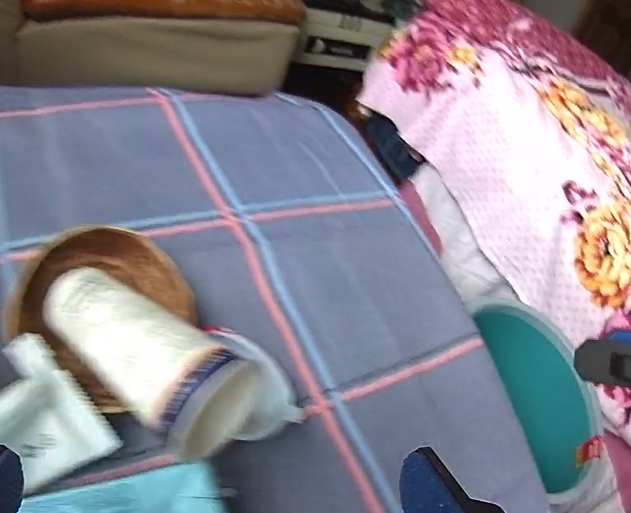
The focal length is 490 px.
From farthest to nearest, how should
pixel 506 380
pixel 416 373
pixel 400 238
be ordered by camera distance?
pixel 506 380 → pixel 400 238 → pixel 416 373

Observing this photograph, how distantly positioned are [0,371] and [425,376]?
281 millimetres

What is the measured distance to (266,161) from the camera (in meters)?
0.424

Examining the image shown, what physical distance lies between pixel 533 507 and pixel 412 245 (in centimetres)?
23.9

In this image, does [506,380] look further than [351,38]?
No

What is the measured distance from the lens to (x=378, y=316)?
1.166 feet

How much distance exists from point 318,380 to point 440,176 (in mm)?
518

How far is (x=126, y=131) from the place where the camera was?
385 millimetres

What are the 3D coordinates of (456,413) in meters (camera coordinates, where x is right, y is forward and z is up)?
(0.106, 0.329, -0.108)

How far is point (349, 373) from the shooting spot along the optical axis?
315 mm

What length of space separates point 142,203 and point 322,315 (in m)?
0.153

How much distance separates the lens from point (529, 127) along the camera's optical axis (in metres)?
0.619

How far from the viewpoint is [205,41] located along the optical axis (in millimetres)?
983

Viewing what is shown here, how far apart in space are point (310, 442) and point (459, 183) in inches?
20.94

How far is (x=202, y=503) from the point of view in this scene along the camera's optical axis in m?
0.183

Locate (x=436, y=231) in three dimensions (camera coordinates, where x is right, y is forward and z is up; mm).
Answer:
(198, 773, 43)

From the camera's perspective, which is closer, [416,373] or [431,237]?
[416,373]

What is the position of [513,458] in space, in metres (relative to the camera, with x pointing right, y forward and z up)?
(0.158, 0.326, -0.144)

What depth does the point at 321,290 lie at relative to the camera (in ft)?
1.147

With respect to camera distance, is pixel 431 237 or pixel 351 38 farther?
pixel 351 38

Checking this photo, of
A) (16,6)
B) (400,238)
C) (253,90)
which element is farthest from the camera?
(253,90)

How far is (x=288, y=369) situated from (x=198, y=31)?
34.92 inches

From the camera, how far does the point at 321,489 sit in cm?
25.5
